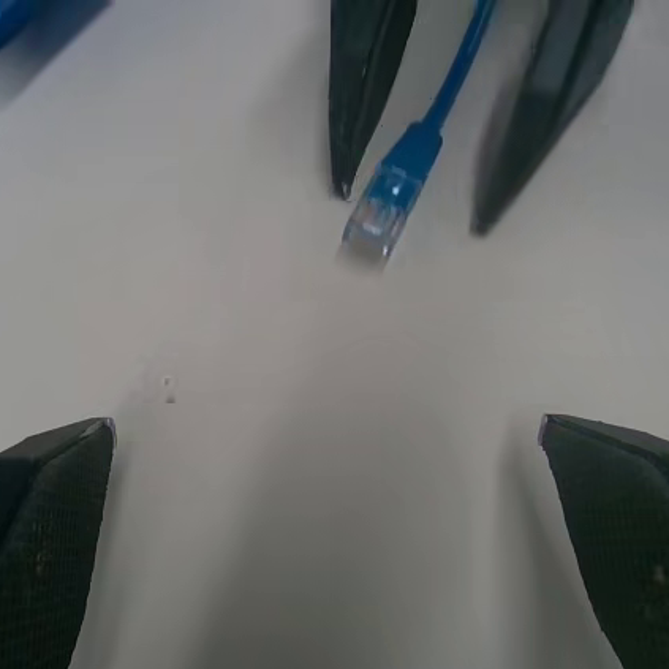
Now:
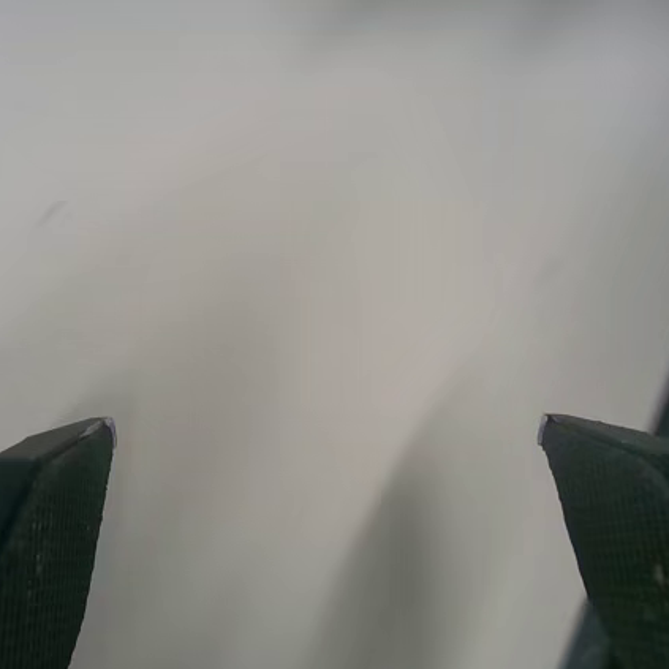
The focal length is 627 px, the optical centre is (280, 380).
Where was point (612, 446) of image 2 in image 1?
on the gripper
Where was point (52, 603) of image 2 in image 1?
on the gripper
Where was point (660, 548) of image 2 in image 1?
on the gripper
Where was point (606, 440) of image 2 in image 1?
on the gripper
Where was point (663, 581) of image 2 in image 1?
on the gripper
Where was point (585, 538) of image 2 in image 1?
on the gripper
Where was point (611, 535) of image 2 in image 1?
on the gripper
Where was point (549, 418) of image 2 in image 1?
on the gripper
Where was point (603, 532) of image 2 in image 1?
on the gripper
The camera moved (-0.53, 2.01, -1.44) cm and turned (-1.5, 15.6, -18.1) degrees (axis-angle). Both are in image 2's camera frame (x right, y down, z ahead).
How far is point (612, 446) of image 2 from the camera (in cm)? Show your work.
In image 1: it moves with the camera, so can't triangulate
Depth by eye ≈ 7.8 cm
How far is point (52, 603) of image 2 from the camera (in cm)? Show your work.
In image 1: it moves with the camera, so can't triangulate
Depth by eye ≈ 7.3 cm
